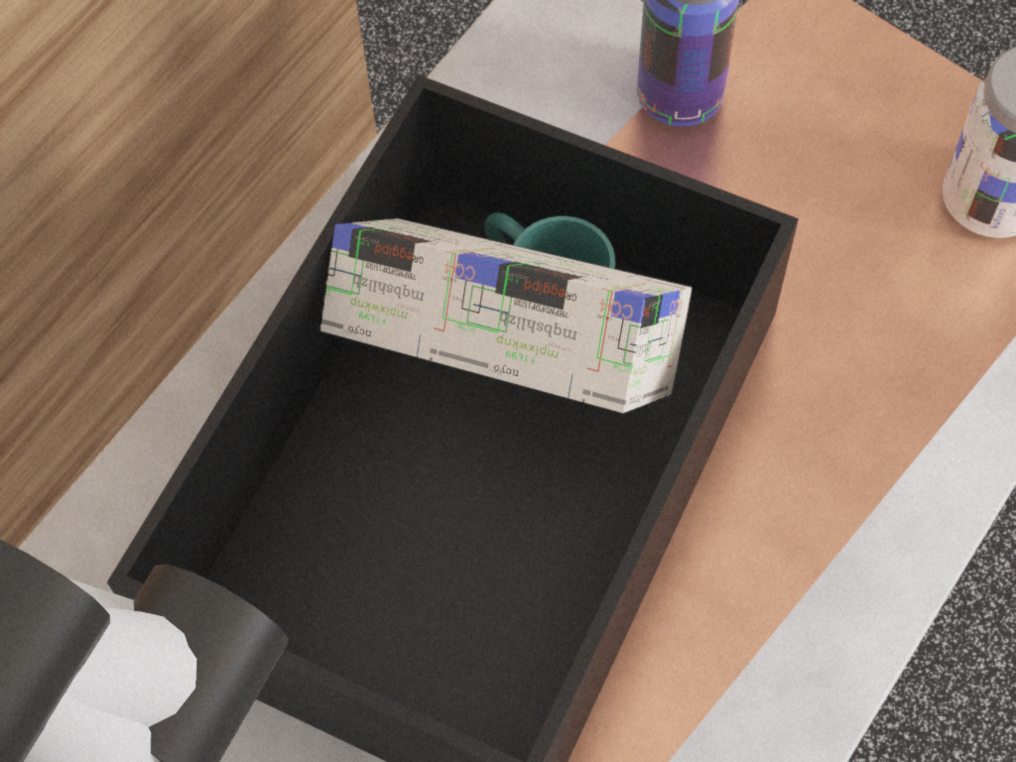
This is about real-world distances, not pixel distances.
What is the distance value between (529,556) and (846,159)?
14.65 inches

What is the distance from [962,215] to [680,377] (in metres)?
0.227

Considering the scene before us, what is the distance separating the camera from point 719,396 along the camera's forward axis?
3.299 feet

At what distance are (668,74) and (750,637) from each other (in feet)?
1.263

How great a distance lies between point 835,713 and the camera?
101.8 centimetres

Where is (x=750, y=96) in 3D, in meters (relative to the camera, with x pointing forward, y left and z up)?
(1.221, -0.174, 0.204)

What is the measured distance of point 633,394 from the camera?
0.966 meters

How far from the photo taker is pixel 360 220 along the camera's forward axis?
3.513 feet

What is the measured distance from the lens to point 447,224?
1.175 metres

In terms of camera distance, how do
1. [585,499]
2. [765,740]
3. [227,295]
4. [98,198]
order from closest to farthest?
1. [765,740]
2. [585,499]
3. [98,198]
4. [227,295]

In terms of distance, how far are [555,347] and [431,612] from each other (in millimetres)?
193

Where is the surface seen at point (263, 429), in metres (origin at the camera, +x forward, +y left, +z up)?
(1.053, 0.152, -0.030)

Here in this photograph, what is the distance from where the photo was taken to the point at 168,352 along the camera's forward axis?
62.40 inches

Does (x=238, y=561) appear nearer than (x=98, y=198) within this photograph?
Yes

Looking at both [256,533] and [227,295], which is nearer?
[256,533]

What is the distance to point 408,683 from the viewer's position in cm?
102.8

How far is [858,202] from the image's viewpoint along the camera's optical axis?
1179mm
